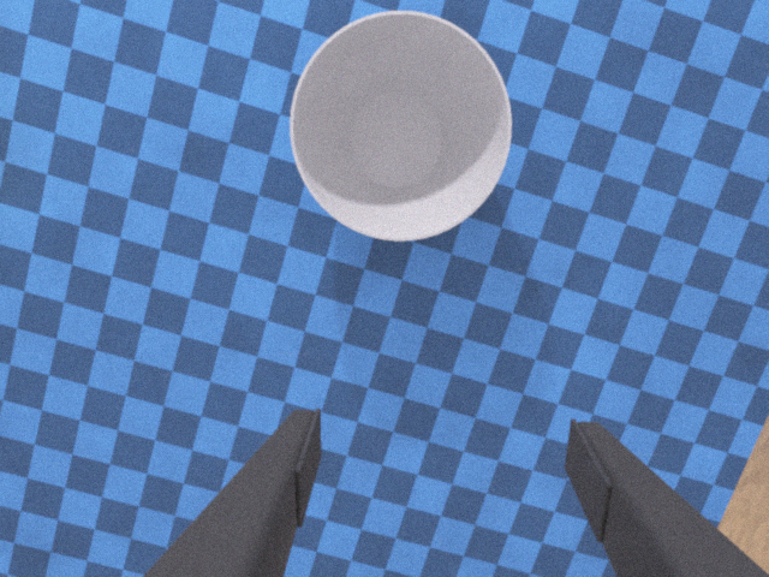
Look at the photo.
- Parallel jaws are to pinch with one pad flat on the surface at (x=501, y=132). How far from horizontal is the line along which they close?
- Around 8 degrees
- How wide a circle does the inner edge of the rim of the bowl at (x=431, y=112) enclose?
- Around 10.4 centimetres
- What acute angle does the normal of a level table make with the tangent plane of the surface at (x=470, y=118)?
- Around 34 degrees
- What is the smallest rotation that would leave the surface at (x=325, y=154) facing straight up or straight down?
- Around 56 degrees
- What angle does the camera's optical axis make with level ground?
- Around 80 degrees
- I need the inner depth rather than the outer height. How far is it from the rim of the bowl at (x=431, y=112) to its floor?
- Around 5.3 centimetres
